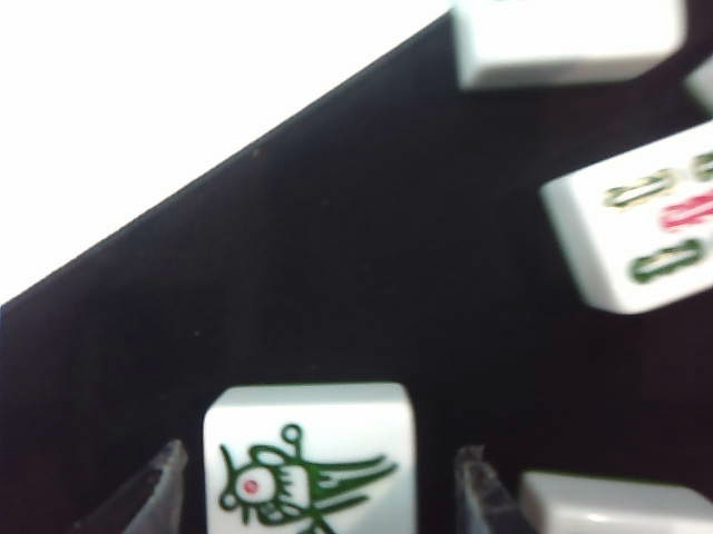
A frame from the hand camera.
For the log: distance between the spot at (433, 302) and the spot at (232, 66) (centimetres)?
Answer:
Approximately 7.9 cm.
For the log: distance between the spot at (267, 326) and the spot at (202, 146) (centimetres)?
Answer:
Approximately 4.9 cm.
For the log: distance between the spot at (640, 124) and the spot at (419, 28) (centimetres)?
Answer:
Approximately 6.1 cm.
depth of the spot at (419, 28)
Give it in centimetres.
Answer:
Approximately 12.9 cm.
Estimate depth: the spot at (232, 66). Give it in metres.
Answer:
Approximately 0.130 m.
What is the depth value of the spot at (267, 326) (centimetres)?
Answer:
Approximately 12.7 cm.
